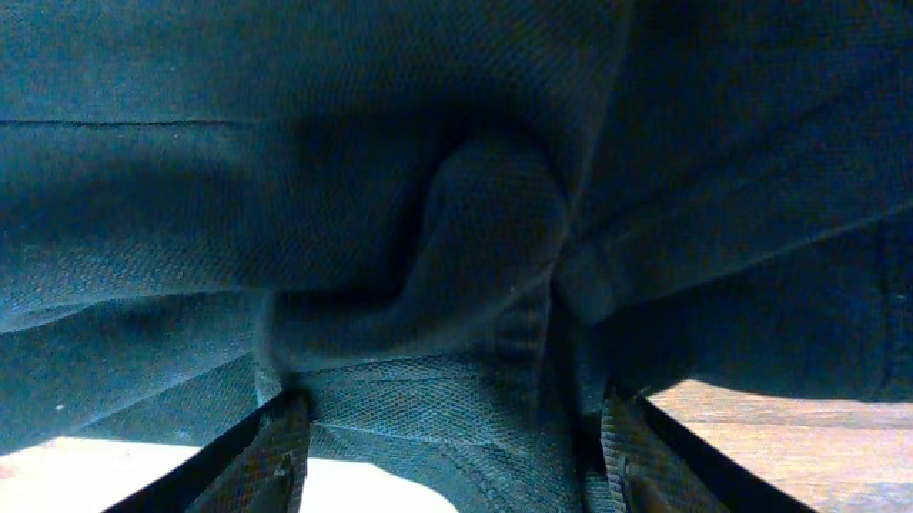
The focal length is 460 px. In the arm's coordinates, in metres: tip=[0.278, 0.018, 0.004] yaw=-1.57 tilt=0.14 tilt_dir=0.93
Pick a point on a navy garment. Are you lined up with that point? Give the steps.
Navy garment: pixel (430, 211)
Going straight down, the gripper lands at: (451, 424)
Offset right in the image ≈ -0.003 m
Offset up in the image ≈ 0.046 m
Image right, in the arm's axes = (cos(yaw), sin(yaw)) = (cos(-1.57), sin(-1.57)) = (0.001, -1.000)
Image up, in the arm's axes = (-sin(yaw), cos(yaw)) = (1.000, 0.001)
Move = offset right * image right + offset up * image up = -0.003 * (0.001, -1.000) + 0.046 * (1.000, 0.001) = (0.046, 0.003) m
Target = tip + move = (0.278, 0.018) + (0.046, 0.003) = (0.324, 0.021) m
Length of the move = sqrt(0.046^2 + 0.003^2) = 0.046 m
Lined up (within 0.02 m)? 0.046 >= 0.02, so no
